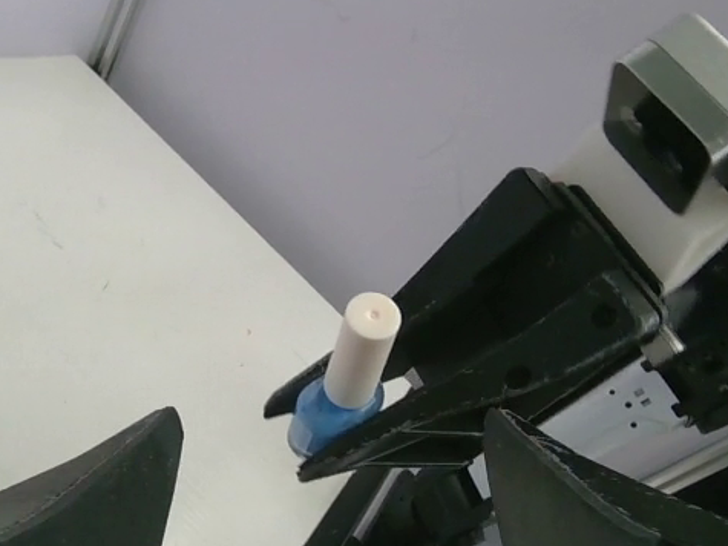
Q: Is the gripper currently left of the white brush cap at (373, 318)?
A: Yep.
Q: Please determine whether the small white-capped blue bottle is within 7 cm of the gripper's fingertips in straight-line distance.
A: Yep.
